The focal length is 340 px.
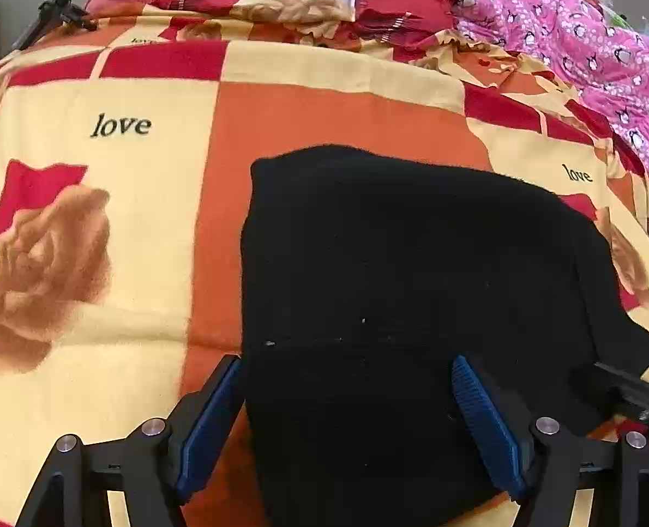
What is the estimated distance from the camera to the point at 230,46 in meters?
0.252

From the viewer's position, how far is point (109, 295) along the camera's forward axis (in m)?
0.147

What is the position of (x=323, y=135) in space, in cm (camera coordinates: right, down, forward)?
(-0.1, -9.2, 23.4)

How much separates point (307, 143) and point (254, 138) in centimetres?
3.7

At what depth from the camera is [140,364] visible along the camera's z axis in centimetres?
13.0

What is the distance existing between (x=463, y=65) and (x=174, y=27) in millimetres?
637

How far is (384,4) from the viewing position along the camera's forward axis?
608 mm

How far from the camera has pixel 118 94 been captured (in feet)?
0.753

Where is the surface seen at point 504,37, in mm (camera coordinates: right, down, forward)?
(489, -645, 708)

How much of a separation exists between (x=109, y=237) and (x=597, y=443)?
0.229 metres

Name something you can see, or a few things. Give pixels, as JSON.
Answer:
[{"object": "pink quilt", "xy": [632, 82]}, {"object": "black pants", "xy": [397, 290]}]

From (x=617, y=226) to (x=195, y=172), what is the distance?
371 mm

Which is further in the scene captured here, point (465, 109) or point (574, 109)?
point (574, 109)

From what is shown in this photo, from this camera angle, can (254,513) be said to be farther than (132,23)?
No

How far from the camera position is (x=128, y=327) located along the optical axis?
0.457 ft

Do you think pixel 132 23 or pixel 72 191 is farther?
pixel 132 23

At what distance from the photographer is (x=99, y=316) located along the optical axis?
13.8cm

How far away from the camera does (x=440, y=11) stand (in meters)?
0.625
